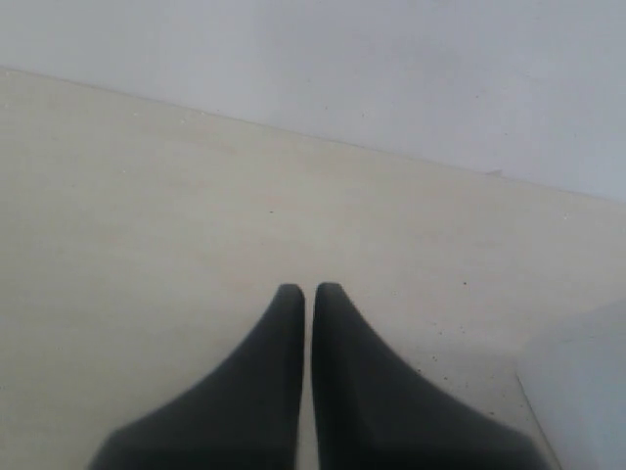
**Question:** How far away from the viewer does point 291,111 sit in mm?
**Answer:** Approximately 681 millimeters

**Question:** So which is further, point 610,379 or point 227,55?
**Answer:** Point 227,55

**Question:** Q: distance between point 227,55 and point 291,111 in mm?
**Answer:** Approximately 113 millimeters

